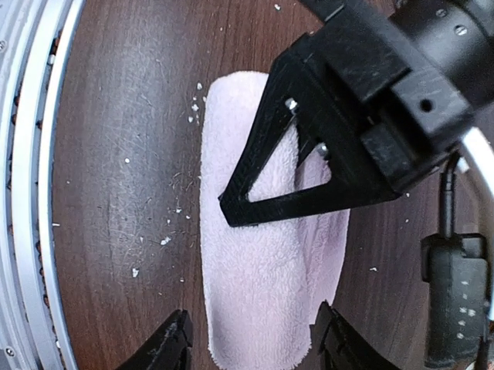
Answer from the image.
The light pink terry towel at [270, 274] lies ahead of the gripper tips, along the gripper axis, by 2.4 cm.
